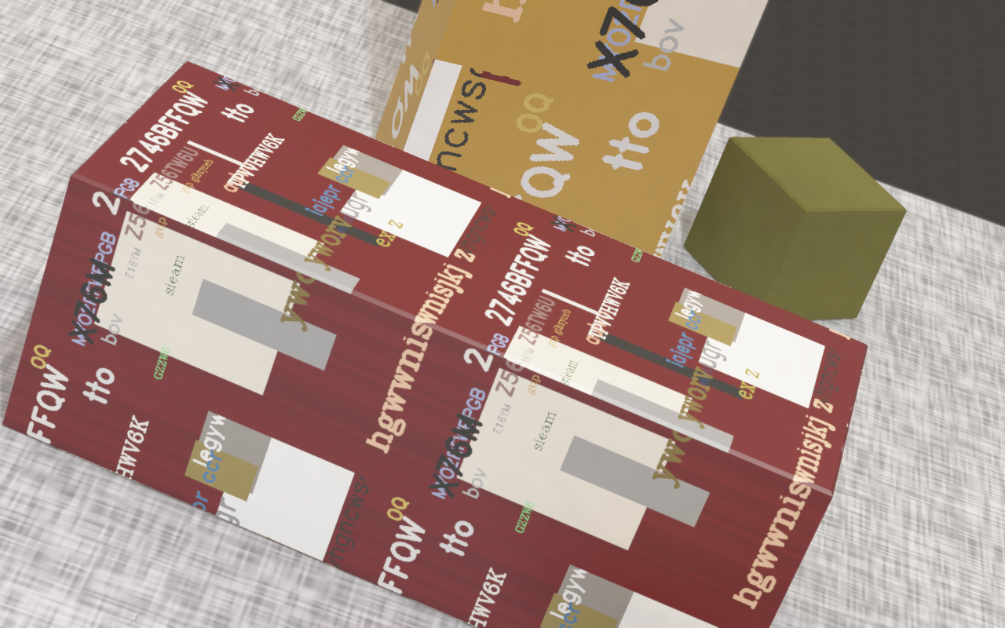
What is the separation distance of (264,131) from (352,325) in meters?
0.072

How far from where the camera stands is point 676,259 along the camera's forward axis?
791mm

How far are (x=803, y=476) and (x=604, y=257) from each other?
0.087 meters

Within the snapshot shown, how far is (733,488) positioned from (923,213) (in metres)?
0.346

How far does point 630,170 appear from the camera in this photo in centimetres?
76.1

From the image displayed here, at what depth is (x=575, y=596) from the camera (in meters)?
0.583

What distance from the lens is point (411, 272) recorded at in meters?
0.577

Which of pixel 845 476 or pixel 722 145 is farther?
pixel 722 145

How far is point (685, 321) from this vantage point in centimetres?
60.1

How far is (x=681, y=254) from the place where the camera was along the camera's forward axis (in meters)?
0.795

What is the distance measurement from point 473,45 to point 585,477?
202 millimetres

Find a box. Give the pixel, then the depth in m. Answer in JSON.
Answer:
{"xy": [427, 375], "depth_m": 0.566}

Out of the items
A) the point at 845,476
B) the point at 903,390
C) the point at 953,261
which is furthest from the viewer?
the point at 953,261

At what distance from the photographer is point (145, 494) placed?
0.596 m

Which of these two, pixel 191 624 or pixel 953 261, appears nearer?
pixel 191 624

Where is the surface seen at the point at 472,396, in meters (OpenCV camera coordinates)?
(-0.007, 0.019, 0.566)

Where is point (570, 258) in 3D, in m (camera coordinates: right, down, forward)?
(0.017, -0.014, 0.609)

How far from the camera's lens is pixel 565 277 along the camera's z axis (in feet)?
1.967
